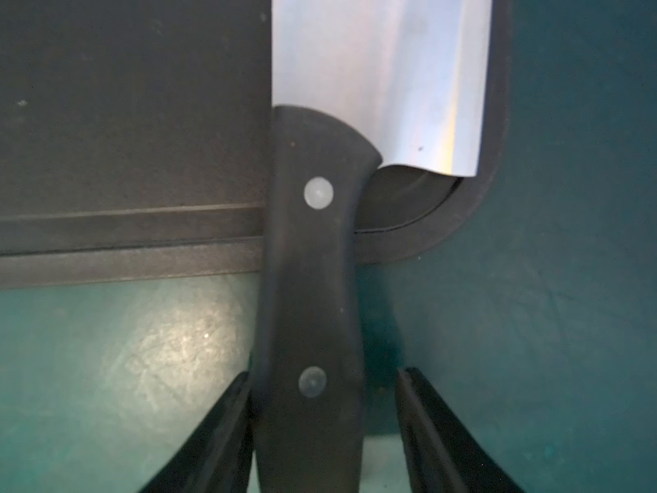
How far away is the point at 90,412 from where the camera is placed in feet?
0.299

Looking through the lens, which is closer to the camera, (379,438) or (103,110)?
(103,110)

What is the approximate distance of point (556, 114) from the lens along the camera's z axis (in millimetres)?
97

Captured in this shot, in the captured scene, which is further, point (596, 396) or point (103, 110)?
point (596, 396)

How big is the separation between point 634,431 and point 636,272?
2.39 inches

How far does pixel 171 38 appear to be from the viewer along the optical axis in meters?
0.080

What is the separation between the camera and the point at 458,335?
0.102 m

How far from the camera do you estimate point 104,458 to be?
0.094 meters

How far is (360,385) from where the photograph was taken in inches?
3.06

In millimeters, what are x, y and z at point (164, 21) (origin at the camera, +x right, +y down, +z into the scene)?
(-49, -62, 80)

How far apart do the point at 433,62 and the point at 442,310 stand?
76 millimetres

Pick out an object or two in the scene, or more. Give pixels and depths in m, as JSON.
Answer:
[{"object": "black handle", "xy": [311, 278], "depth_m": 0.074}, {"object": "board", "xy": [99, 127], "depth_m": 0.081}]

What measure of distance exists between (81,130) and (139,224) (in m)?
0.030

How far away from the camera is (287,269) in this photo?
73 millimetres

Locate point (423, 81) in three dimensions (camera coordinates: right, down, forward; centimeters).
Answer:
(2.9, -4.6, 8.3)

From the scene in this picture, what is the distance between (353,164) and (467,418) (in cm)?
9.8

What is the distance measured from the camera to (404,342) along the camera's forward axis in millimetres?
100

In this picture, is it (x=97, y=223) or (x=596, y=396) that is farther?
(x=596, y=396)
